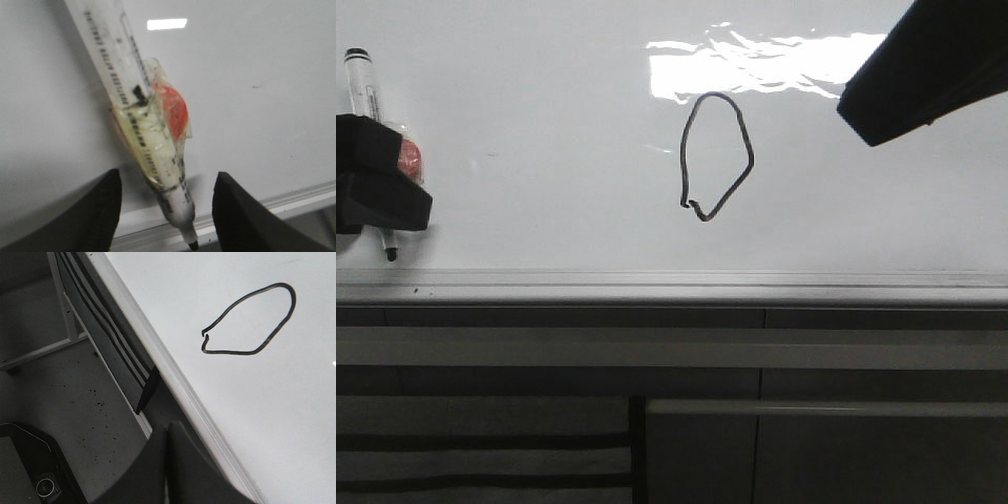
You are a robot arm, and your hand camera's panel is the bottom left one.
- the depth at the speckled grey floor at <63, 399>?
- 109.0 cm
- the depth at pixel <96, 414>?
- 108.9 cm
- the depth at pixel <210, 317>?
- 23.1 cm
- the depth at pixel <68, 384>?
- 111.8 cm
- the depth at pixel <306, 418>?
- 20.0 cm
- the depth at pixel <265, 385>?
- 21.4 cm
